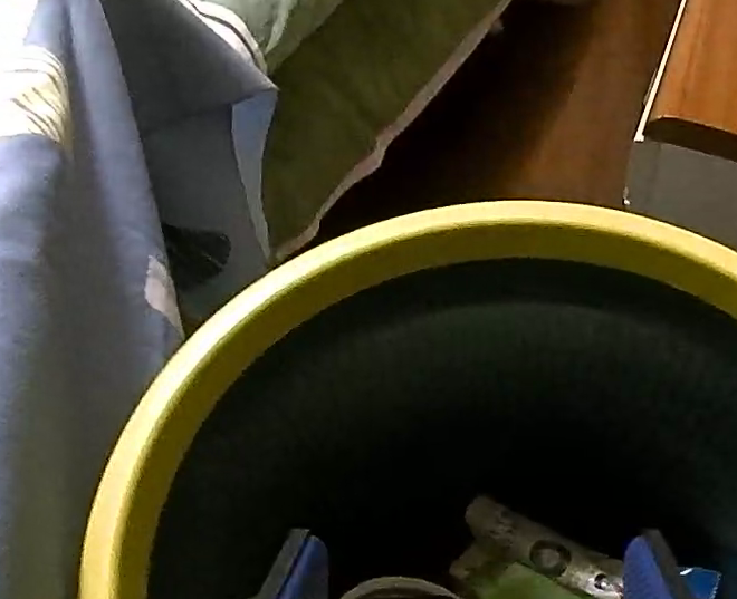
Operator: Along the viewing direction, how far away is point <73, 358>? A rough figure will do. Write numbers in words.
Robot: Nineteen centimetres.
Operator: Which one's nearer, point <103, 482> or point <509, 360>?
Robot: Point <103, 482>.
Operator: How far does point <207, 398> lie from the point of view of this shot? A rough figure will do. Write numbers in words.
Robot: Twenty centimetres.
